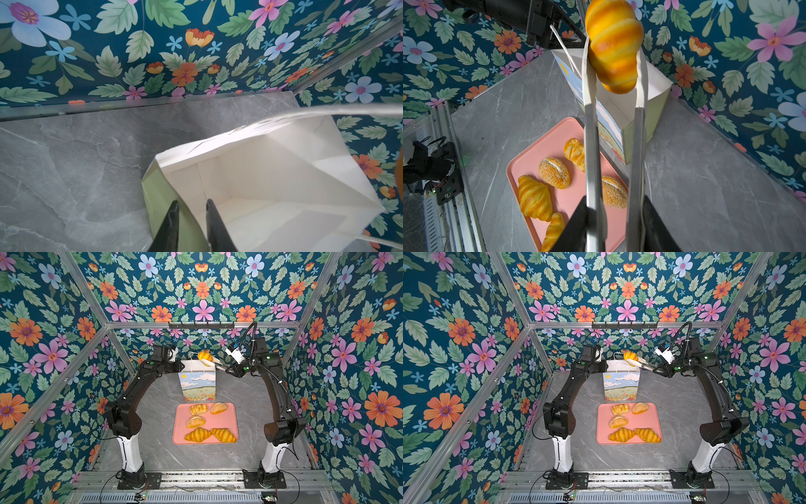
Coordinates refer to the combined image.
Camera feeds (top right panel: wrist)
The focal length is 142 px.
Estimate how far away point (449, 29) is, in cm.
50.4
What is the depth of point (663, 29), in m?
0.43
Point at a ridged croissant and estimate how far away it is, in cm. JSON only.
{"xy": [613, 47], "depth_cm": 10.8}
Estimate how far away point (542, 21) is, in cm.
21.6
